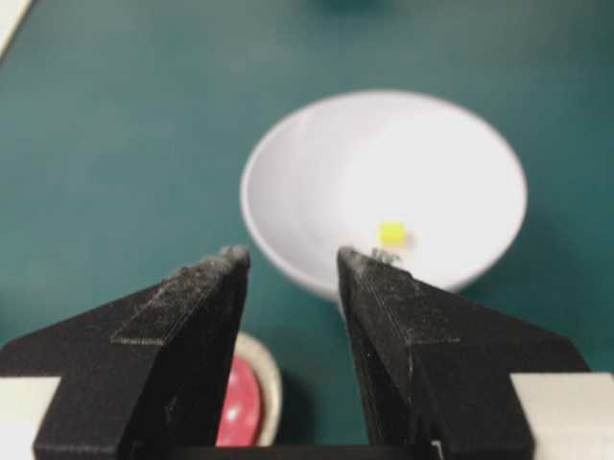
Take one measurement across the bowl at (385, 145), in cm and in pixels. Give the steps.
Physical span ≈ 15.1 cm
Edge pixels: (241, 206), (525, 179)
Apparent span = √((525 - 241)² + (206 - 179)²) = 285 px
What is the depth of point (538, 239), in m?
0.385
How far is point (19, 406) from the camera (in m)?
0.076
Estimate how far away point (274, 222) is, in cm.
35.1
